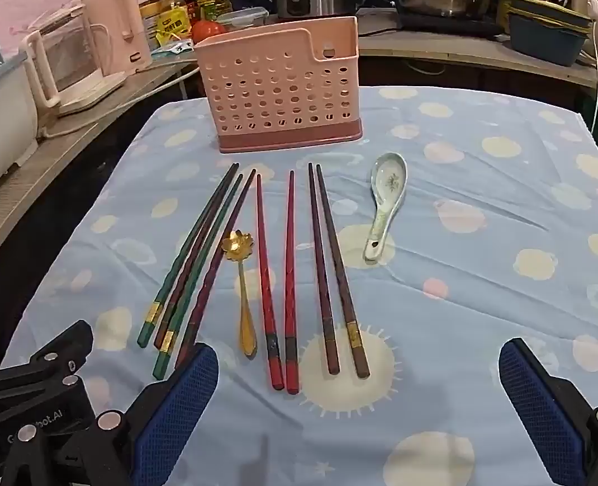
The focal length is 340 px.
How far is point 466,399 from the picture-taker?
0.176 meters

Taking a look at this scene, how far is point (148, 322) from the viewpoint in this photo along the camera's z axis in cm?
25.6

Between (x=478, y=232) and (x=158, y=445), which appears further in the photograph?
(x=478, y=232)

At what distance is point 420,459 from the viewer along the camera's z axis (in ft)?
0.517

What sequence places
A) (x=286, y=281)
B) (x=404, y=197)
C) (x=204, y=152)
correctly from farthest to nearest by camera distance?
(x=204, y=152)
(x=404, y=197)
(x=286, y=281)

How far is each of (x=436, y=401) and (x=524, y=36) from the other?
2.668 ft

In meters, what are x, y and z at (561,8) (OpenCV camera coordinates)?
(0.549, -0.541, 0.466)

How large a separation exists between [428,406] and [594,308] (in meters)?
0.158

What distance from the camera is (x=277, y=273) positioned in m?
0.276

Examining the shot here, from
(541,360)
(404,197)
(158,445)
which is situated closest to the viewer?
(158,445)

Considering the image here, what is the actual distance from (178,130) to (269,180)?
0.252m

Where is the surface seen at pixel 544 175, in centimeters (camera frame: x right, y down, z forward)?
(26.6, -7.8, 30.7)

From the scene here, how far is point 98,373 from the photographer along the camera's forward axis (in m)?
0.232

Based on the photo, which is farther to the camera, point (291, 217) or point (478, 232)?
point (291, 217)

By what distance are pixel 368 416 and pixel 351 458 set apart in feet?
0.091

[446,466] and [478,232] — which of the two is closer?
[446,466]

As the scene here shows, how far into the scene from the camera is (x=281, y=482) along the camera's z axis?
163mm

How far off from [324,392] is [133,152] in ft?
1.572

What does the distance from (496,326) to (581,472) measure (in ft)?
0.592

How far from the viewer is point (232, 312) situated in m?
0.256

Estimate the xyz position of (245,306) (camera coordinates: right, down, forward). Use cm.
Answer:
(-4.1, 4.8, 25.8)

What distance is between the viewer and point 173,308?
26.3 cm

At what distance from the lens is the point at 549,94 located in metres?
0.644
